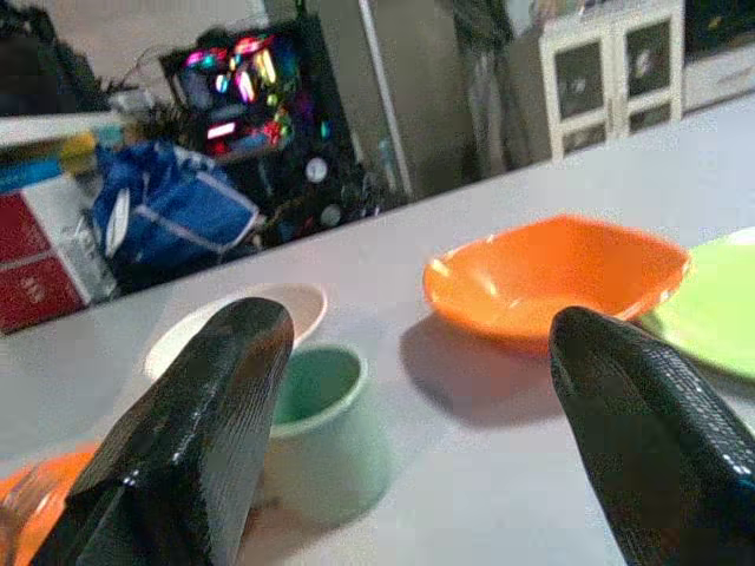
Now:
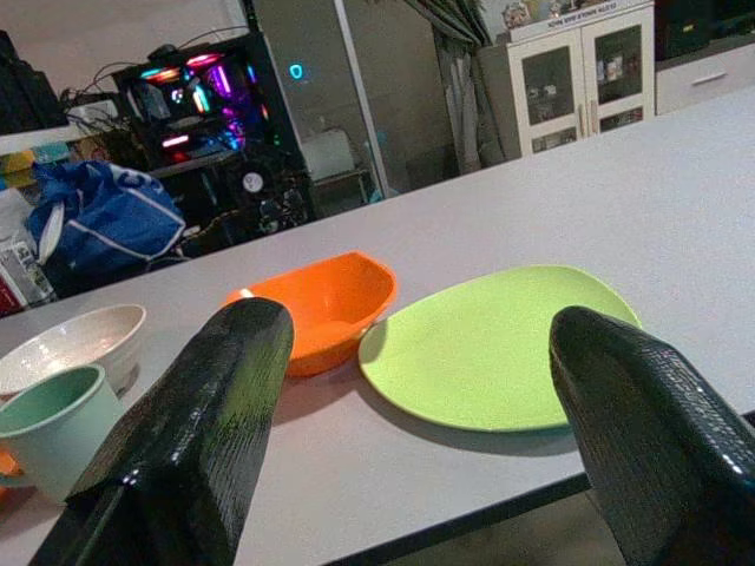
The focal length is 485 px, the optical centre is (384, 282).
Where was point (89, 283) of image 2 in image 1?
[155, 277]
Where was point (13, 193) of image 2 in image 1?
[68, 180]
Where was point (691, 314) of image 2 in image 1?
out of view
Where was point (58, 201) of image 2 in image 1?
[123, 187]
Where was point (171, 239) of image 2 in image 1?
[244, 228]
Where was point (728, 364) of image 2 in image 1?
out of view
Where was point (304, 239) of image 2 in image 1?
[410, 222]
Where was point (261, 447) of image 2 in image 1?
on the gripper
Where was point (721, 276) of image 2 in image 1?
out of view
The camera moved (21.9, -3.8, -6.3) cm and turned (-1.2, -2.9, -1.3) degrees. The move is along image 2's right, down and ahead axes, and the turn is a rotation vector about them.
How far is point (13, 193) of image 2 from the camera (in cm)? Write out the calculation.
Same point in image 1: (68, 180)
Lens distortion: small
Corrected for the turn = (68, 180) rotated by (1.2, 2.9, 1.3) degrees = (103, 166)
Shift in x = 103 - 13 = 90 px
Pixels from centre = 103 - 384 = -281 px
Depth = (focal length * move right - pixels from centre * move ahead) / shift = (485 * 21.9 - (-281) * (-6.3)) / 90 = (10621.5 - 1770.3) / 90 = 8851.2 / 90 = 98.3 cm
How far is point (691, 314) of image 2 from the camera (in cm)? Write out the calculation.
Same point in image 1: out of view, so can't triangulate
Depth by eye ~ 37.2 cm
